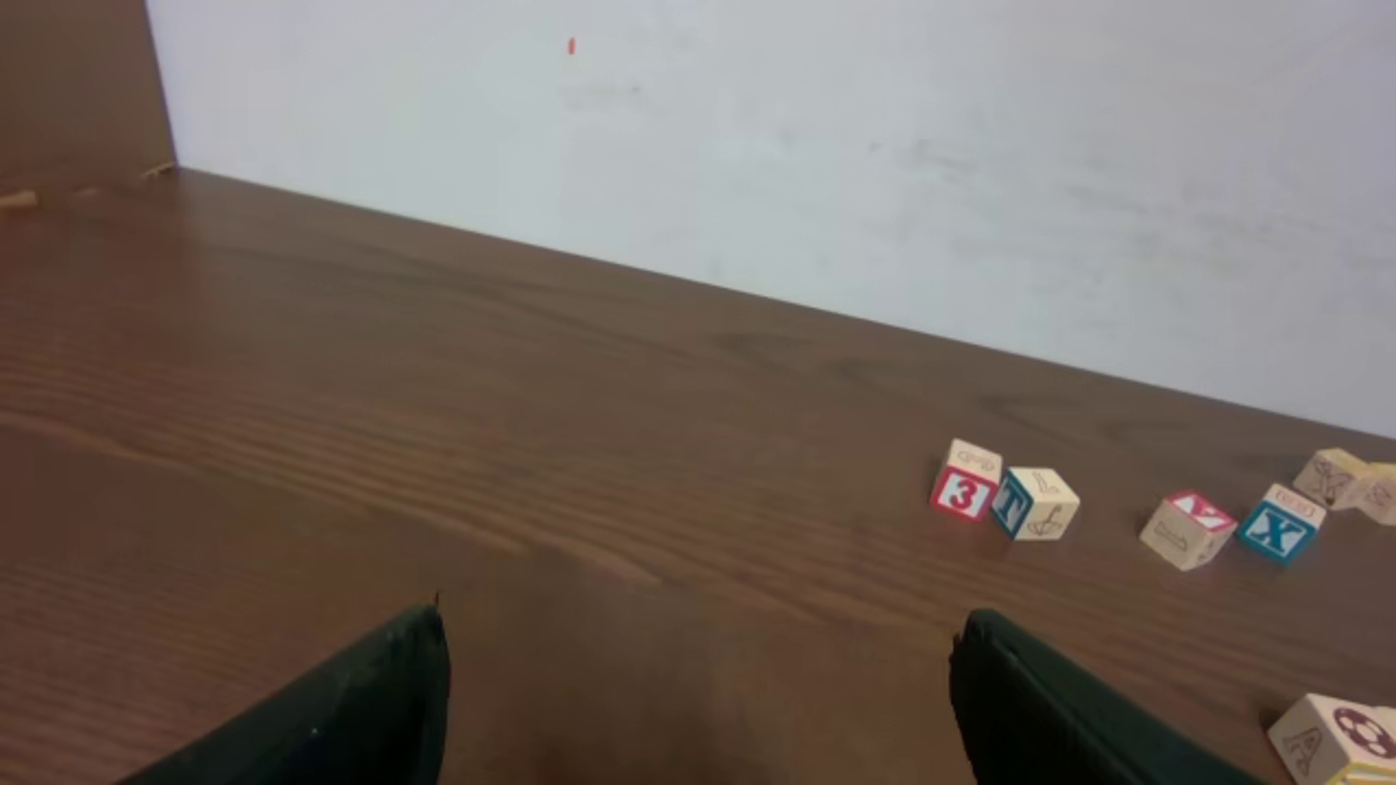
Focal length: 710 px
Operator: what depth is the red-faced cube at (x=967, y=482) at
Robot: 0.392 meters
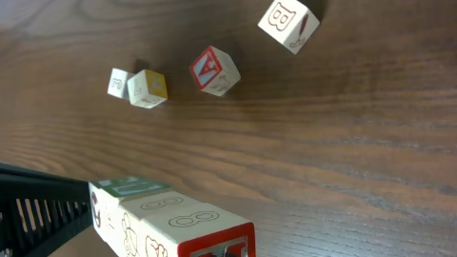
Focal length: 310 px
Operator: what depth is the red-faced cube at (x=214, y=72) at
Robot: 0.271 meters
